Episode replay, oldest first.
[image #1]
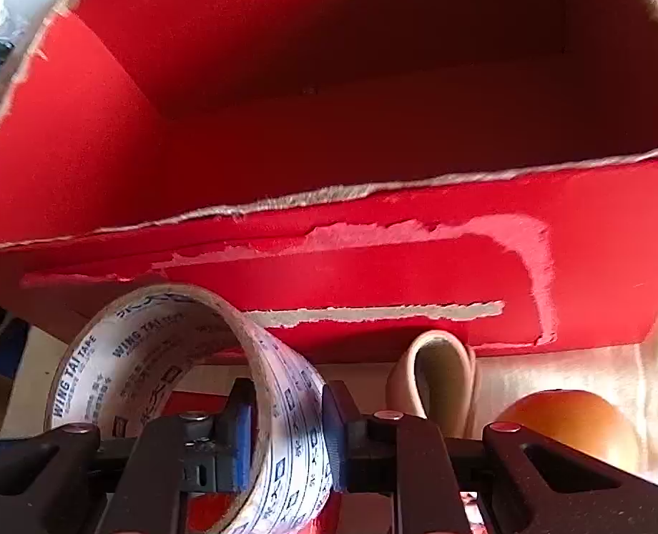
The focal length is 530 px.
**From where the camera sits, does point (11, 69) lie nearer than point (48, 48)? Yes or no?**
No.

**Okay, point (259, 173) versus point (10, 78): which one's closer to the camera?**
point (259, 173)

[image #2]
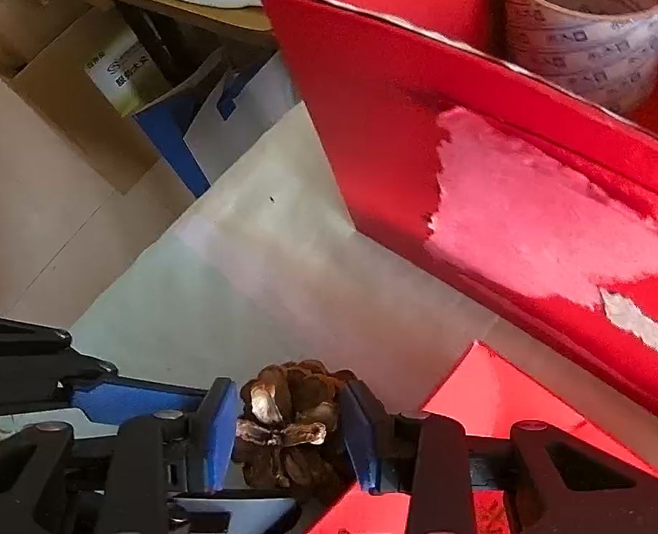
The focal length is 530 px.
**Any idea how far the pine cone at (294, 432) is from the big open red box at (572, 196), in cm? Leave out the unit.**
9.9

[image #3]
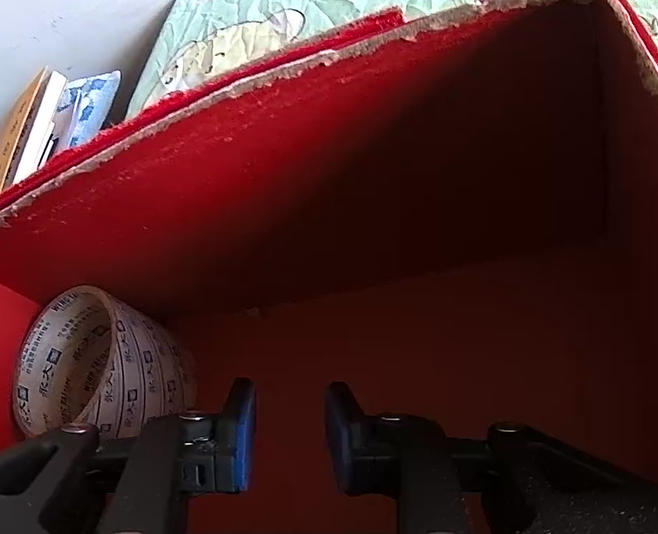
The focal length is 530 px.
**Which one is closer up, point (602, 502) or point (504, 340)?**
point (602, 502)

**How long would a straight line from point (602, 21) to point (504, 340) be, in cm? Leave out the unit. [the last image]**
13.4

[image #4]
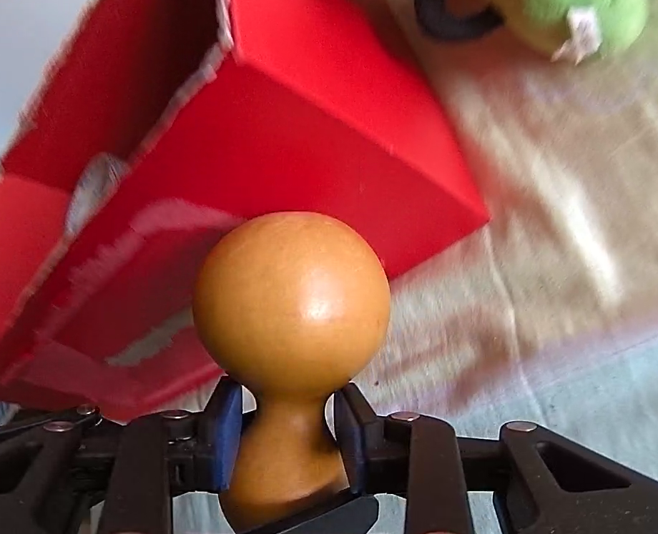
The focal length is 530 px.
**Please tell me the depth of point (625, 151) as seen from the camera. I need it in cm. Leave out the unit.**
17.3

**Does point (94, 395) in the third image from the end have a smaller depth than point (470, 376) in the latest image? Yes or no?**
Yes.

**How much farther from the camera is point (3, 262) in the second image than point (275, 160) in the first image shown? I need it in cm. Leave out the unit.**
110.4

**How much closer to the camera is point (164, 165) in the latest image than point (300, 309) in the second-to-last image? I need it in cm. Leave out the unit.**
11.4

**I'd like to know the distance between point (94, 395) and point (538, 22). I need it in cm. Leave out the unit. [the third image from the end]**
23.0

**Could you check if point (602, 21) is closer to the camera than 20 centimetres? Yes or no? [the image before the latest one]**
Yes.

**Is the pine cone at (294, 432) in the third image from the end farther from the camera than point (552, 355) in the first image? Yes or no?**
No.

